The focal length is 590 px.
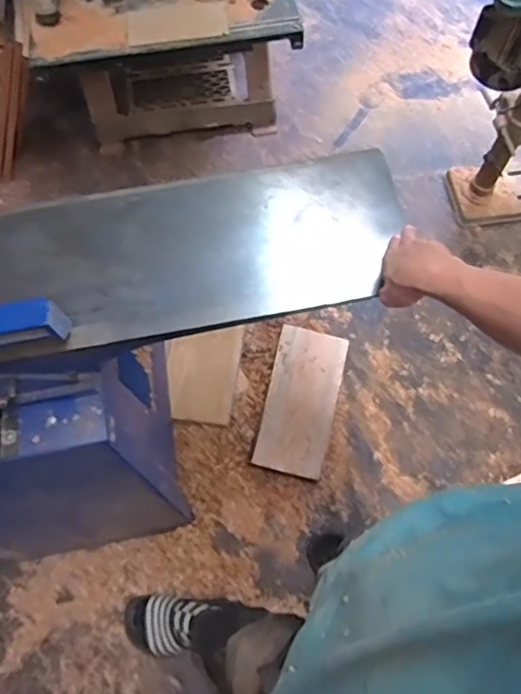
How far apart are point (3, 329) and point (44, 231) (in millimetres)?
200

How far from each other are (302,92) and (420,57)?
1.605 feet

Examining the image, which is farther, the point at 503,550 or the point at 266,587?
the point at 266,587

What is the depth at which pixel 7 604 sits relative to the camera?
1.485 metres

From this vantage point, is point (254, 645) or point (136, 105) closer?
point (254, 645)

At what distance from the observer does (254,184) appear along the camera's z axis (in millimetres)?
822

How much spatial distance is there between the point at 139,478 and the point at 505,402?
3.436ft

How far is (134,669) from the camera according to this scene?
1433mm

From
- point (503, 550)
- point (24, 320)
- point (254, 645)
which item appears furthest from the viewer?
point (254, 645)

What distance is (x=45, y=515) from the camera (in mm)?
1121

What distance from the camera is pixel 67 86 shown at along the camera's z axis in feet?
6.720

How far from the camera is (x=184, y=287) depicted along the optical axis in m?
0.789

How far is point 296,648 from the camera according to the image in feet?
1.745

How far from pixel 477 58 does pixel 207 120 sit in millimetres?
966

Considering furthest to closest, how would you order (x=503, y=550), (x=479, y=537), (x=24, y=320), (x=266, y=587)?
1. (x=266, y=587)
2. (x=24, y=320)
3. (x=479, y=537)
4. (x=503, y=550)

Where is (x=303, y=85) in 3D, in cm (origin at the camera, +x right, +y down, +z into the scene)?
(15.3, -93.8, 199.2)

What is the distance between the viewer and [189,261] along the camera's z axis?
793mm

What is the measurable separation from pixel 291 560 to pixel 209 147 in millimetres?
1242

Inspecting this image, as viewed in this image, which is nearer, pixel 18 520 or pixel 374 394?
pixel 18 520

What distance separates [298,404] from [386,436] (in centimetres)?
24.8

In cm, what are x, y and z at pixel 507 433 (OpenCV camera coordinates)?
(64.7, 21.2, 158.6)

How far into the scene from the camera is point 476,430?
158.7 centimetres

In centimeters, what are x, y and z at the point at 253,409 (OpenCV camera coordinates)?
(-1.6, 14.7, 154.6)
